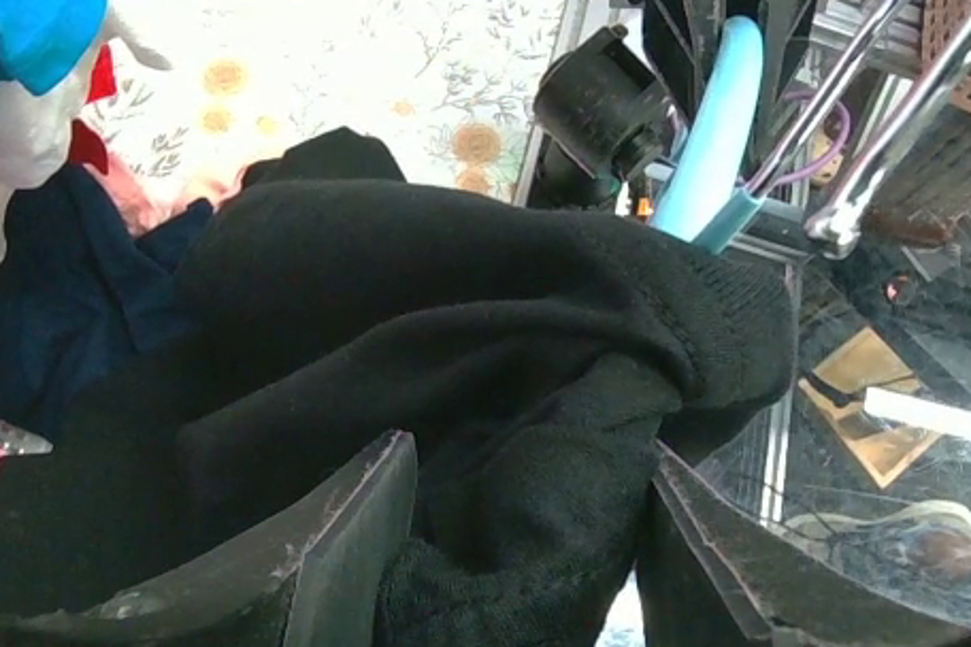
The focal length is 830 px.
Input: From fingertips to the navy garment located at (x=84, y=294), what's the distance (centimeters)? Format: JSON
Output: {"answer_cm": 44}
